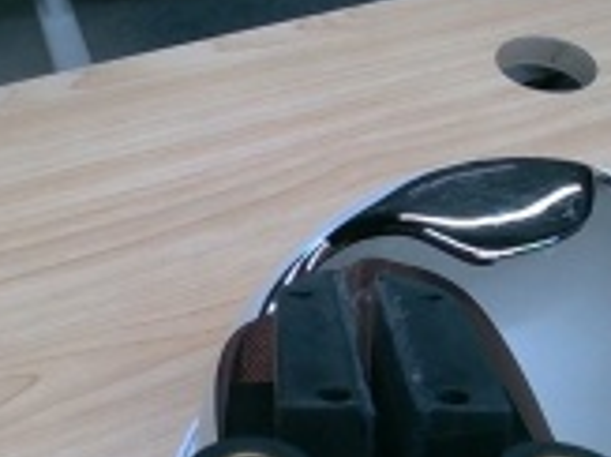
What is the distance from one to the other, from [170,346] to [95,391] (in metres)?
0.031

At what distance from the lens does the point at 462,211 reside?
0.528ft

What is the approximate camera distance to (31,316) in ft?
0.952

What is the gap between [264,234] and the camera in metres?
0.325

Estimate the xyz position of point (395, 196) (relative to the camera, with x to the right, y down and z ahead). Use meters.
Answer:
(0.018, -0.006, 0.166)

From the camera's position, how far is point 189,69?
1.328ft

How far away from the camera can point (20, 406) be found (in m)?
0.262

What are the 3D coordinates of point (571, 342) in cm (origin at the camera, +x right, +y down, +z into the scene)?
(6.8, 3.0, 20.8)

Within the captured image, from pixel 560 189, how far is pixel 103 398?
0.552ft

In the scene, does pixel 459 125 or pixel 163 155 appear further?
pixel 459 125

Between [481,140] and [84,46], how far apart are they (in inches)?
54.03

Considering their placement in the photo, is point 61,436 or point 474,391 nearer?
point 474,391

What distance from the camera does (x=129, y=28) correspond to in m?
1.692

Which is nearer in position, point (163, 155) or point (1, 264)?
point (1, 264)

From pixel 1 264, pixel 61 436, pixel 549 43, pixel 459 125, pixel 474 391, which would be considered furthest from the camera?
pixel 549 43

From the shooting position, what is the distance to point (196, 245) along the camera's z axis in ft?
1.048

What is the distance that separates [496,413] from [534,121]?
326 mm

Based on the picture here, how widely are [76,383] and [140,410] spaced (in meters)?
0.025

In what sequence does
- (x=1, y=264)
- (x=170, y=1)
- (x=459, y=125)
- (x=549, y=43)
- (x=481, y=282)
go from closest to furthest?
1. (x=481, y=282)
2. (x=1, y=264)
3. (x=459, y=125)
4. (x=549, y=43)
5. (x=170, y=1)

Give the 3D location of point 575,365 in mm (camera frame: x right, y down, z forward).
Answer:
(70, 36, 210)

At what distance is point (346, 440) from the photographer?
0.078 meters

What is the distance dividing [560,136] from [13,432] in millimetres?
266

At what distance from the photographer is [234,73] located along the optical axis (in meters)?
0.405
